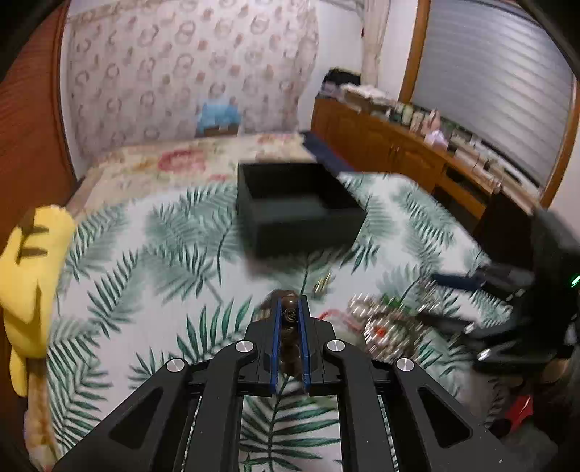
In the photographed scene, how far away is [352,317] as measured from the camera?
207 mm

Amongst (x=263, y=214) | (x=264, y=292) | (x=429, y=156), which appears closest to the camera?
(x=264, y=292)

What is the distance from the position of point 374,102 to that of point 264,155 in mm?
1029

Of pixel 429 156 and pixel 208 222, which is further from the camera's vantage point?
pixel 429 156

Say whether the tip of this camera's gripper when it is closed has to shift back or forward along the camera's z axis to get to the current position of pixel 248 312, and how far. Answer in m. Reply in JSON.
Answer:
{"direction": "forward", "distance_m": 0.066}

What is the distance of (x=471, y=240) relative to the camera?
0.346 m

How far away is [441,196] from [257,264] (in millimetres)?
1489

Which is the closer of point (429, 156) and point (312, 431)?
point (312, 431)

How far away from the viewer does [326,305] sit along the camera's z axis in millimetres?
213

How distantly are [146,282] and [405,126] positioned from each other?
193.0 centimetres

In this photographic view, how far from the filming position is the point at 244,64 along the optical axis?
56.68 inches

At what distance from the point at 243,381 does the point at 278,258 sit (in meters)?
0.186

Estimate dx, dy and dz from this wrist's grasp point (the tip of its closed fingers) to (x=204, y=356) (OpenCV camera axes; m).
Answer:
(-0.071, 0.056, 0.029)

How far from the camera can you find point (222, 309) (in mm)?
195

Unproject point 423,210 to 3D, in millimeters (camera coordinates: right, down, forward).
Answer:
(267, -74, 385)

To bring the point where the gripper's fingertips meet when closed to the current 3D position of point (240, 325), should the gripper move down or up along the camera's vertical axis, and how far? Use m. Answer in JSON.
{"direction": "down", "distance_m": 0.035}

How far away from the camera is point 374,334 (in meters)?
0.180

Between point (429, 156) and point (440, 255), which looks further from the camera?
point (429, 156)

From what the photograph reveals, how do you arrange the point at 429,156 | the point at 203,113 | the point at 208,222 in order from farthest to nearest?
the point at 203,113, the point at 429,156, the point at 208,222

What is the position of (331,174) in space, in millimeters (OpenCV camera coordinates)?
(58, -102, 295)

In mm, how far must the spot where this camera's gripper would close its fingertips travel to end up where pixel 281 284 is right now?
94

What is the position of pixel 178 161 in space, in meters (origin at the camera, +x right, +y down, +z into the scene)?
(-0.566, -0.437, 0.974)

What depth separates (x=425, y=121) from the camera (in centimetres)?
124.2

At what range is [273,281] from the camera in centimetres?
22.6

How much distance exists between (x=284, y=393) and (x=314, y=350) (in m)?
0.104

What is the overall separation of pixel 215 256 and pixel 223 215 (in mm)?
71

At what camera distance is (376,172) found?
1.549 m
